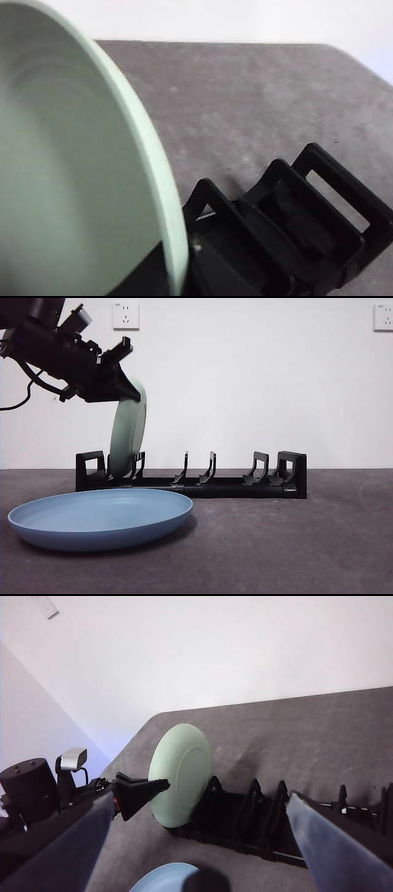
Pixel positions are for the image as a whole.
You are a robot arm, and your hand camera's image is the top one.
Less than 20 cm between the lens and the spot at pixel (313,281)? No.
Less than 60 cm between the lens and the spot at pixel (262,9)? No.
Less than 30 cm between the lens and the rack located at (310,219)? No.
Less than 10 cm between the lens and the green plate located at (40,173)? No.
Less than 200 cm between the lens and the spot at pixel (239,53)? Yes.
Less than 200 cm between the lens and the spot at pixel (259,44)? Yes.
